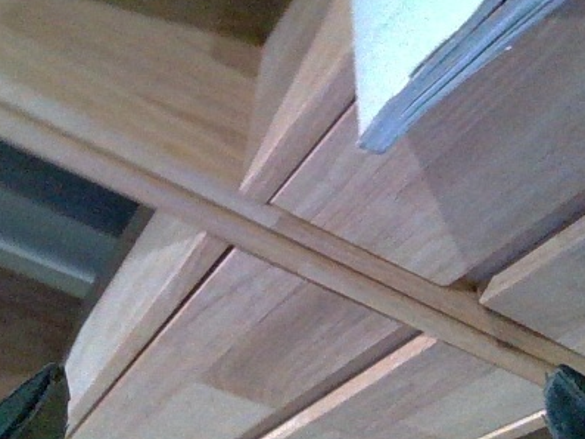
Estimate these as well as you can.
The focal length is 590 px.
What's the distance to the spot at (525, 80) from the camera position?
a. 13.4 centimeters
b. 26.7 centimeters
b
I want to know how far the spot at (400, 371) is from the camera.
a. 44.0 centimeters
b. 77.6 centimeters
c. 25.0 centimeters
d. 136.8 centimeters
a
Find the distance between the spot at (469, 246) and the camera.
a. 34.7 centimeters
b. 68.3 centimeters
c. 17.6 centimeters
a
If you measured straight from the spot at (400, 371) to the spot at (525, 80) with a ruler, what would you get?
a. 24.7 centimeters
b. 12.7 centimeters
a
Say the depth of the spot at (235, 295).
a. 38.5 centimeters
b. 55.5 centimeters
a
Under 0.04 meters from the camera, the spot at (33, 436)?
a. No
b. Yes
a
